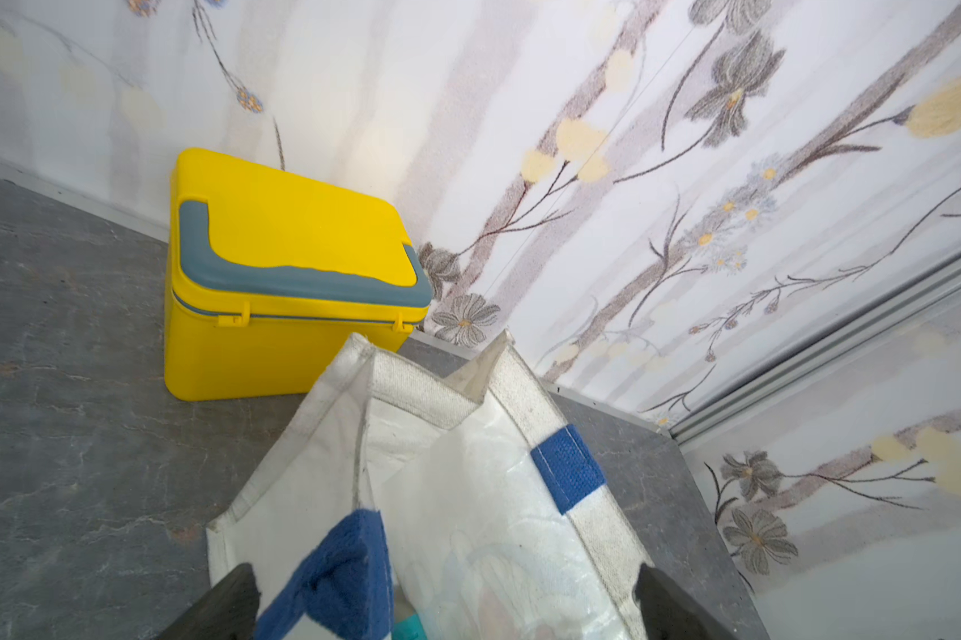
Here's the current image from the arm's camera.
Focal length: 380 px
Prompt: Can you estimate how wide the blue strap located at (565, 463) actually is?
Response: Somewhere near 3.3 cm.

